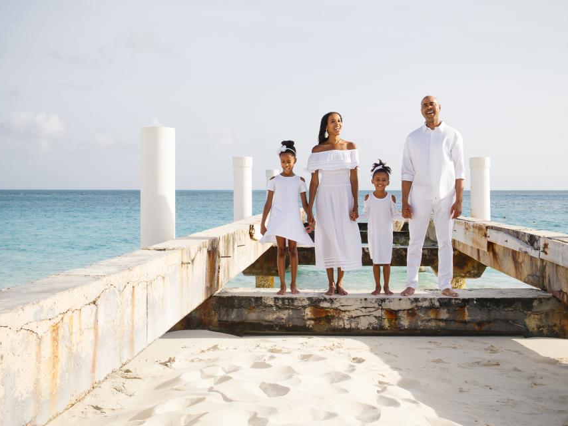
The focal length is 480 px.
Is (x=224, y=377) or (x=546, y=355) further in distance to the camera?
(x=546, y=355)

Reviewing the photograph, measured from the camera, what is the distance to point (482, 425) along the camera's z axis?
283 centimetres

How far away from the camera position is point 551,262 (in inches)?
196

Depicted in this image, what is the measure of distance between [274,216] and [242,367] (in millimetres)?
1992

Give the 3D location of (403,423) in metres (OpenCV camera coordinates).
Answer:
(0.69, 1.21, 2.76)

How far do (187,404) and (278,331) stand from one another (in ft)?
6.75

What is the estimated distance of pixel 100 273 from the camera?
3056 mm

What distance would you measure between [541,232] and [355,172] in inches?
95.6

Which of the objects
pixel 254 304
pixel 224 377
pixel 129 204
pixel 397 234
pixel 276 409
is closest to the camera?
pixel 276 409

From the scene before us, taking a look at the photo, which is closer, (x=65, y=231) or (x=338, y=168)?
(x=338, y=168)

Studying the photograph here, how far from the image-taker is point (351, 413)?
2865 millimetres

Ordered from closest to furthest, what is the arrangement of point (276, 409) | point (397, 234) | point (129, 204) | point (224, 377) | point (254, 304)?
point (276, 409) < point (224, 377) < point (254, 304) < point (397, 234) < point (129, 204)

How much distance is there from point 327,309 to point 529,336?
203cm

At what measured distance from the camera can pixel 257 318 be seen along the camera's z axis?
16.4ft

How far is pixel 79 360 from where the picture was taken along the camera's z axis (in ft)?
8.73

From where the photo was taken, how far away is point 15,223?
3581 centimetres

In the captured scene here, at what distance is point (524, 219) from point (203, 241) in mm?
40368

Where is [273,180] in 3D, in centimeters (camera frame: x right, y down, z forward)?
(-12, -36, 537)

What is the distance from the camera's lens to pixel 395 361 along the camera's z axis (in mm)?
4031

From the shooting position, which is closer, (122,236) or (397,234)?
(397,234)

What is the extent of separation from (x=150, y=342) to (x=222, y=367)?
573 millimetres

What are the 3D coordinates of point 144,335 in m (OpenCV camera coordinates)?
(-1.00, 0.88, 3.51)

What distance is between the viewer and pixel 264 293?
203 inches
